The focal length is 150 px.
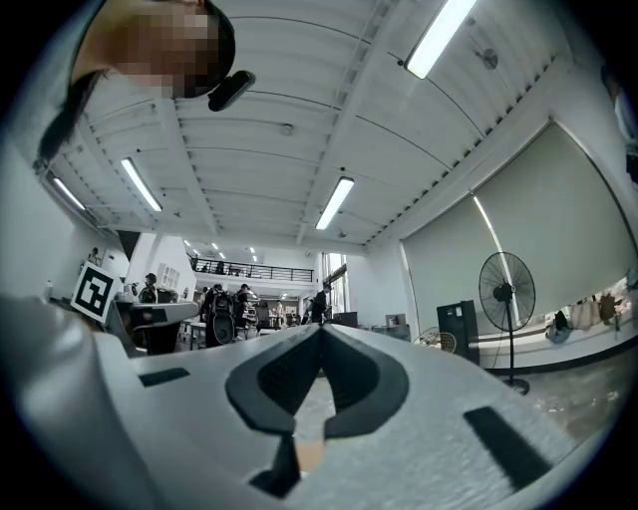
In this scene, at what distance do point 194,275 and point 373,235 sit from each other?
24.411 feet

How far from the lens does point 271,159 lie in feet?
5.67

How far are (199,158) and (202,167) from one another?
16.0 cm

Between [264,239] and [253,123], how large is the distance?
98.65 inches

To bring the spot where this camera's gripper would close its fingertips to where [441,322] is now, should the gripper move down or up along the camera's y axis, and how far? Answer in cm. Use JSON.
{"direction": "down", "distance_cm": 87.5}

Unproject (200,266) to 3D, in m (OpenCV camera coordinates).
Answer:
(-5.670, 0.774, 5.927)

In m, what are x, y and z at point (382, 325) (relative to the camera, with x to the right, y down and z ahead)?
(1.409, 1.739, 3.107)

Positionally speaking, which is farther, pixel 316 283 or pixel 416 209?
pixel 316 283

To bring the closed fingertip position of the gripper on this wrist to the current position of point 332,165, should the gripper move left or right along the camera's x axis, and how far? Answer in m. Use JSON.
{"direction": "right", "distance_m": 0.149}

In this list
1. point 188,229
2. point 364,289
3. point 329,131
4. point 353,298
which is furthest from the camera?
point 353,298

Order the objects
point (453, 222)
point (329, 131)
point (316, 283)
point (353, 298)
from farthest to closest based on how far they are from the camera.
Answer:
point (316, 283), point (353, 298), point (453, 222), point (329, 131)

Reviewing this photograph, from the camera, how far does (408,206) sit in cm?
262.0

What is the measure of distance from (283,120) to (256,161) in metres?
0.68

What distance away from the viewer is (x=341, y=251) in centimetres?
387.8

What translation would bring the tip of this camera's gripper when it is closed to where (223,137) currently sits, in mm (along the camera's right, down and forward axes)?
(-1156, -1394, 1242)

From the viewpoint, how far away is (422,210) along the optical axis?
236.1 cm

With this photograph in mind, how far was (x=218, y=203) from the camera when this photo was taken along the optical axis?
7.843 feet

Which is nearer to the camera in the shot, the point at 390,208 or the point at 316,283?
the point at 390,208

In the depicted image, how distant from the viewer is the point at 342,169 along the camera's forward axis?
1905 millimetres

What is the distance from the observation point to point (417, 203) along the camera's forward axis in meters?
2.43

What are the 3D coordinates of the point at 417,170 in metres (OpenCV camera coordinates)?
(1.428, -1.182, 1.854)

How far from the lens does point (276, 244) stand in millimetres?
3456

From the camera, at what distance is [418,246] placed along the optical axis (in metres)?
2.71

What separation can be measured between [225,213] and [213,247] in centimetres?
383.7

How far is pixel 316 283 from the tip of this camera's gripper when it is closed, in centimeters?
619.7

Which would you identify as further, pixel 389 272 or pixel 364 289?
pixel 364 289

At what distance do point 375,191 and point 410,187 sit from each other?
1.983ft
